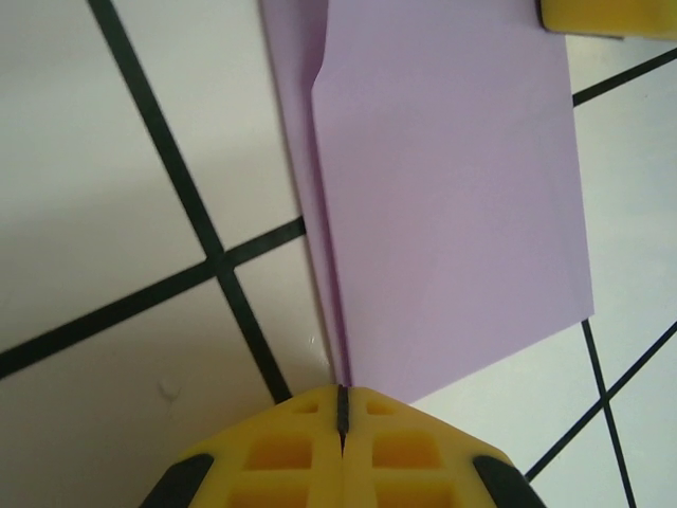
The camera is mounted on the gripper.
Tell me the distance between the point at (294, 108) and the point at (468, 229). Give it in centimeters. I get 5.6 cm.
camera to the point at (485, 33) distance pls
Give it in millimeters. Close to 113 mm.
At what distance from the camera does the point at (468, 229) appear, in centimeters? 11.3 cm from the camera.
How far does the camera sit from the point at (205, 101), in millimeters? Estimated at 80 mm.
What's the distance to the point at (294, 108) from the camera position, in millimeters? 88 mm from the camera.
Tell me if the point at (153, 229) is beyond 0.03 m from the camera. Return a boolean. True
